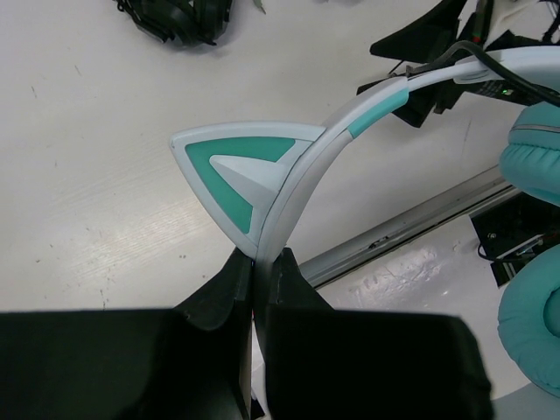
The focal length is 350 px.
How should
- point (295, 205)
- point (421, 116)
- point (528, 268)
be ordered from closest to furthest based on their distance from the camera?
point (295, 205), point (528, 268), point (421, 116)

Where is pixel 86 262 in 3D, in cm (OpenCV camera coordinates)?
(-26.2, 6.6, 46.0)

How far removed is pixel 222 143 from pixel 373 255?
435 millimetres

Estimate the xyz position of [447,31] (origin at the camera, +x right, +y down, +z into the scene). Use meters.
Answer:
(0.176, -0.191, 0.358)

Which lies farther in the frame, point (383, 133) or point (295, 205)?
point (383, 133)

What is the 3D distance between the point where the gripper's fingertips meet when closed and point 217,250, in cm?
34.6

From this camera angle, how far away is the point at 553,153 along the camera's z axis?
124 millimetres

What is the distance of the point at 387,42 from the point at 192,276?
0.38 m

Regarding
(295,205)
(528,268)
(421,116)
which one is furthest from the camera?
(421,116)

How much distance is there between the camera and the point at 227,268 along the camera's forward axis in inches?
4.44

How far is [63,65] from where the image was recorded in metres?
0.47

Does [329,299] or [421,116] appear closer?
[421,116]

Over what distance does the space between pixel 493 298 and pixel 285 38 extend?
50.9 cm

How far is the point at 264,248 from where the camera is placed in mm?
122

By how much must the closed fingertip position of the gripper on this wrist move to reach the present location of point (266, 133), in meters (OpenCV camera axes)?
(0.002, -0.043, -0.036)

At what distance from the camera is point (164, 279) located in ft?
1.55

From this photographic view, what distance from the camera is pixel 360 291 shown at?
502 millimetres

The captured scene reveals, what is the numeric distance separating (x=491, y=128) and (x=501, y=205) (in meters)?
0.12

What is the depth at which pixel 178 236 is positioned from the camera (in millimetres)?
477

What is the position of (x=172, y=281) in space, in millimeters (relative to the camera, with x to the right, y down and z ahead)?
(-148, 94, 474)

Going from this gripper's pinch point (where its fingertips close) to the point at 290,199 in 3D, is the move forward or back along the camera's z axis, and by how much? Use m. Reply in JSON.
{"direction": "back", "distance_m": 0.032}

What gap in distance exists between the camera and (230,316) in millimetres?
73

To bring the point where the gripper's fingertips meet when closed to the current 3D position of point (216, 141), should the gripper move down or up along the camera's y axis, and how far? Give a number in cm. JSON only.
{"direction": "up", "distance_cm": 4.1}

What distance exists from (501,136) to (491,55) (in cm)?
52.8

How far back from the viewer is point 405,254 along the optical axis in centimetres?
51.3

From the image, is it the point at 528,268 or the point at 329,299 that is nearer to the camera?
the point at 528,268

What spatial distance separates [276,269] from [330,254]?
0.40m
